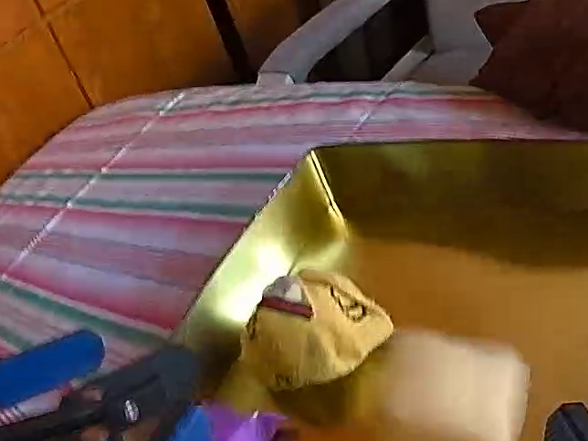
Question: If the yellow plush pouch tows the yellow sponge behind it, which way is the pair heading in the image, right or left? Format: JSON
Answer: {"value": "left"}

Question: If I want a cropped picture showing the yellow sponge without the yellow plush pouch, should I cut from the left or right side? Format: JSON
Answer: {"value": "left"}

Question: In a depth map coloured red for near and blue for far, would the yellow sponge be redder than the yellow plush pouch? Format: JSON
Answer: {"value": "yes"}

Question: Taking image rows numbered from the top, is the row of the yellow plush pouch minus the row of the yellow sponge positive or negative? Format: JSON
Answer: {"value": "negative"}

